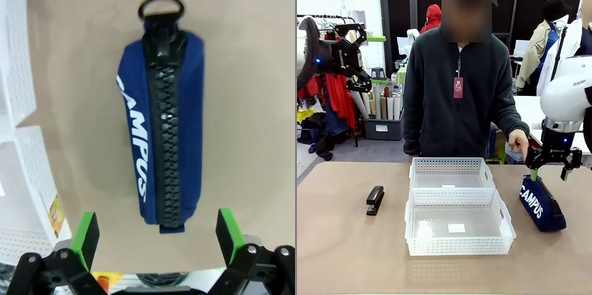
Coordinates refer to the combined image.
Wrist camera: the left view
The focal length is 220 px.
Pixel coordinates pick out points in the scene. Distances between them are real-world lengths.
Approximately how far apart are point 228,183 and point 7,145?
1.054ft

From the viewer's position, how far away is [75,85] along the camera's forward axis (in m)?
0.25

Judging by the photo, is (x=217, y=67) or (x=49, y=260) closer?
(x=49, y=260)

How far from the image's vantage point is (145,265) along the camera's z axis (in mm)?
365

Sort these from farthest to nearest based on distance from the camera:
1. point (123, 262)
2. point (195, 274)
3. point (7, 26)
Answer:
point (195, 274) > point (123, 262) > point (7, 26)

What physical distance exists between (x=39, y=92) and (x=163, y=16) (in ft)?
0.59

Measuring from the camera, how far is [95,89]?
9.90 inches

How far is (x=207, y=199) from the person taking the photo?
307 mm

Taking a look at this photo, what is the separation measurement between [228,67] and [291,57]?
94mm

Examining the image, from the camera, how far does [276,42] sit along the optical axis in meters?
0.22

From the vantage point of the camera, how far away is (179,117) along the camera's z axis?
168 mm

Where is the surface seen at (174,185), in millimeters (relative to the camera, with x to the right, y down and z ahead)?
(23, 32, 187)

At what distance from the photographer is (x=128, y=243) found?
343 millimetres

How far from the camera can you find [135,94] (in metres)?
0.19

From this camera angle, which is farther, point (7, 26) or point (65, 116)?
point (65, 116)

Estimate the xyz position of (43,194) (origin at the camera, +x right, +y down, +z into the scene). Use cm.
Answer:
(-13.1, 5.9, 25.7)

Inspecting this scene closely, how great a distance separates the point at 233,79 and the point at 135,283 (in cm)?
59.6

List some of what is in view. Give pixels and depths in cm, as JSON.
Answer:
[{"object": "pouch", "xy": [163, 129], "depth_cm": 16.7}]
